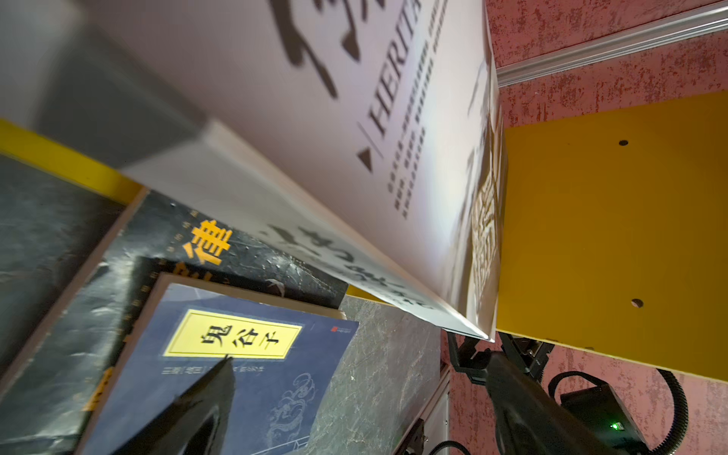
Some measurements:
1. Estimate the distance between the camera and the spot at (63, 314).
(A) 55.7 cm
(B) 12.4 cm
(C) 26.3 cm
B
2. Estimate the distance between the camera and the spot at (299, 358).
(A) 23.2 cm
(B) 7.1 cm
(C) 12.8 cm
A
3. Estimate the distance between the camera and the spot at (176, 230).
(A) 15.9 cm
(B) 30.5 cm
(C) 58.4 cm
A
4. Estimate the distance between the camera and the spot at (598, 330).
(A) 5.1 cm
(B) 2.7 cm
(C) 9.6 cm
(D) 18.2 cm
D
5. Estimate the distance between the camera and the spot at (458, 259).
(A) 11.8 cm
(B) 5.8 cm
A
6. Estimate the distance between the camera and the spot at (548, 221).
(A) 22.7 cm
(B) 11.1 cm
A
